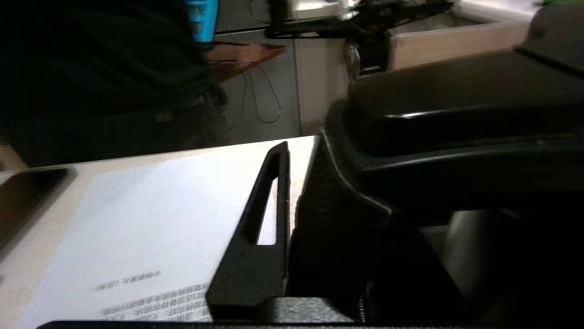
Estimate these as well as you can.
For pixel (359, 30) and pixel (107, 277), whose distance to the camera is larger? pixel (359, 30)
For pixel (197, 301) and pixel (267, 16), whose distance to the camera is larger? pixel (267, 16)
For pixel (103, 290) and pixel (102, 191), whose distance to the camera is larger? pixel (102, 191)
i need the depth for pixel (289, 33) 114.7 cm
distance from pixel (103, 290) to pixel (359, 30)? 113.7 cm
